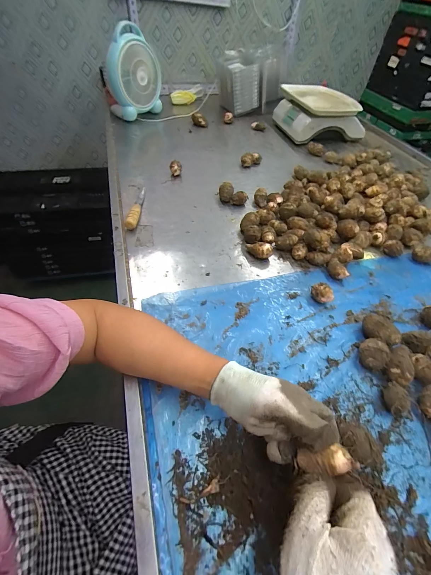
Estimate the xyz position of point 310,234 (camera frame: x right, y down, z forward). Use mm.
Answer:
(200, -112, 554)

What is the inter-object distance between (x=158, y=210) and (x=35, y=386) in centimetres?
49.5

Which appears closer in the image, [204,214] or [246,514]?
[246,514]

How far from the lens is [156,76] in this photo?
102.8 centimetres

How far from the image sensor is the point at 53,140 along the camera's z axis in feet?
4.352

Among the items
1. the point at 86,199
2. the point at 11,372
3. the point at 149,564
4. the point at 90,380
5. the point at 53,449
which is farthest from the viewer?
the point at 86,199

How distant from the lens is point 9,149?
126.1 cm

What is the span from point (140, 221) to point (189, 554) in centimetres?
58.6

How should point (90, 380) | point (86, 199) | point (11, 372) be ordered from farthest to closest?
point (86, 199) > point (90, 380) > point (11, 372)

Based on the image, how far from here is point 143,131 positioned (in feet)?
3.277

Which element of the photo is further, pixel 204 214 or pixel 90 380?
pixel 90 380

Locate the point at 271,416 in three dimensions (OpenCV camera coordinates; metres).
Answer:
(0.058, 0.134, 0.274)

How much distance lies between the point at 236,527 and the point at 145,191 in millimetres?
702

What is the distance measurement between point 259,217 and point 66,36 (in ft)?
3.963

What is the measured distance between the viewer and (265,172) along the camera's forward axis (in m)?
0.836

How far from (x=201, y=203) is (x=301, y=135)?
1.705ft

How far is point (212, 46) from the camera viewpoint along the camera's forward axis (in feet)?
3.821

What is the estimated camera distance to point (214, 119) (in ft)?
3.510

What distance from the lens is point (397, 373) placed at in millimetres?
397

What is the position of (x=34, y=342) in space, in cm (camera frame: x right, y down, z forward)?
(-17.5, 5.3, 25.4)

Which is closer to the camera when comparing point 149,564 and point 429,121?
point 149,564

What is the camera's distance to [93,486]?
39.1 cm

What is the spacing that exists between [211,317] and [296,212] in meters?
0.360
